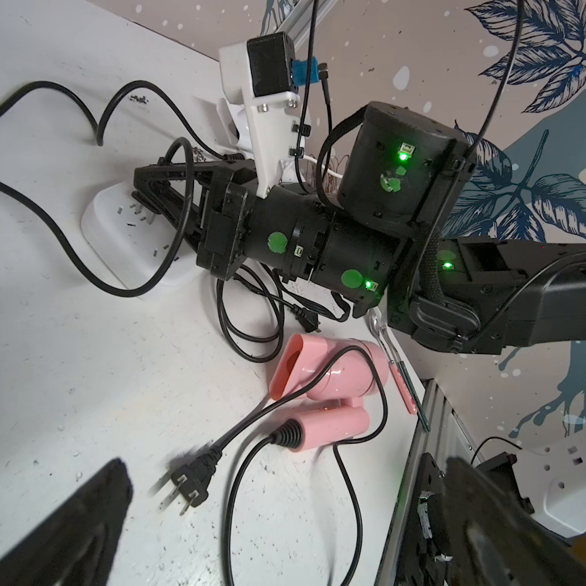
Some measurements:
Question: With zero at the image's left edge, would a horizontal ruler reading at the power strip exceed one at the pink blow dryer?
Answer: no

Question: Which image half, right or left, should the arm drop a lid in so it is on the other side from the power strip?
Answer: right

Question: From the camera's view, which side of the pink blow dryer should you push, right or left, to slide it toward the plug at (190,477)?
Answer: right

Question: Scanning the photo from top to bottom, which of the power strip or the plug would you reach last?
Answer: the plug

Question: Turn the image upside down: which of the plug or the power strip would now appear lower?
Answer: the power strip

